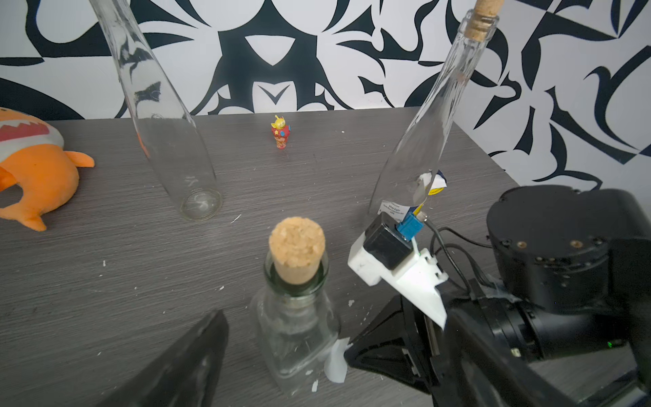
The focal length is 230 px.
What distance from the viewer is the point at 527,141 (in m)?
0.601

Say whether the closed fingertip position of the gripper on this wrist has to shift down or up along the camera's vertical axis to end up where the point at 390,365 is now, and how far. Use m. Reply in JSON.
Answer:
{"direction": "down", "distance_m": 0.093}

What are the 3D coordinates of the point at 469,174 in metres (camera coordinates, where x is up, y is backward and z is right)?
(0.050, -0.588, 0.354)

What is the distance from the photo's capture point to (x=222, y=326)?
0.308 feet

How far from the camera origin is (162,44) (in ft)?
1.591

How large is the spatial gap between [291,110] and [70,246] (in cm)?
52.9

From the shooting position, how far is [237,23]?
501mm

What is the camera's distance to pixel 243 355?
0.287 m

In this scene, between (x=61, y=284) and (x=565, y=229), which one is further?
(x=61, y=284)

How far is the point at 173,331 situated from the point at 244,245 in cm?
13.6

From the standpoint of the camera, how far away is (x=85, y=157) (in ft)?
1.416

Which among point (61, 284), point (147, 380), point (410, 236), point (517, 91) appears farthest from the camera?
point (517, 91)

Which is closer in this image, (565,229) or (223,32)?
(565,229)

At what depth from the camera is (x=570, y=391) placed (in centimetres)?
31.2

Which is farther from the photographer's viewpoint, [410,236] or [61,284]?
[61,284]

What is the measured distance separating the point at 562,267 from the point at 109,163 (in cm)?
66.0

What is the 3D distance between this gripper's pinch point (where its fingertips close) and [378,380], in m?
0.266

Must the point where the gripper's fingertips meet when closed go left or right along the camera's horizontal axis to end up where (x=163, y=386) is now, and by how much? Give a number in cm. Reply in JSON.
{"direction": "left", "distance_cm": 4.7}

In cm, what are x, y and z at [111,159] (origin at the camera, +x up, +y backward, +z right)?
(6.7, -45.8, -44.5)

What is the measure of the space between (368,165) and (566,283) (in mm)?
446

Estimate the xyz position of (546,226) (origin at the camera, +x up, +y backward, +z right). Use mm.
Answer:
(-16, -126, 119)

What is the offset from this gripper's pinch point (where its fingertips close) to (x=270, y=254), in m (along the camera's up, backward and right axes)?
(0.024, -0.012, -0.029)

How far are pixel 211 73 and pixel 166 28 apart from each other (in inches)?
4.18

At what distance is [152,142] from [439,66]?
797 mm

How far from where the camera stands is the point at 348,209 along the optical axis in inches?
18.12

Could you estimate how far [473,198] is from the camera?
1.740 ft

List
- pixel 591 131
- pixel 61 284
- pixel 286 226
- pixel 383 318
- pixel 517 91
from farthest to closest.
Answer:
pixel 517 91, pixel 591 131, pixel 61 284, pixel 383 318, pixel 286 226
